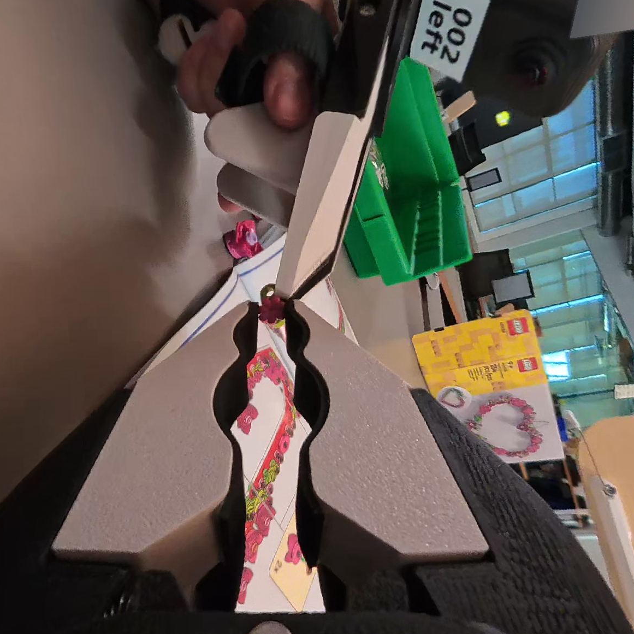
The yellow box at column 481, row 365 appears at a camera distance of 0.581m.
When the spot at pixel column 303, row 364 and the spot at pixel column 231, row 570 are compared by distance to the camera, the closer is the spot at pixel column 303, row 364.
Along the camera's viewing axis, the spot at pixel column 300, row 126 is 0.167m out.
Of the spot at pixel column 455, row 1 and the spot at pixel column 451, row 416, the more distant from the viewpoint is the spot at pixel column 455, row 1.
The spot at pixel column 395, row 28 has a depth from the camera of 0.182m.
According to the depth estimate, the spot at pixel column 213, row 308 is 0.196m from the camera.
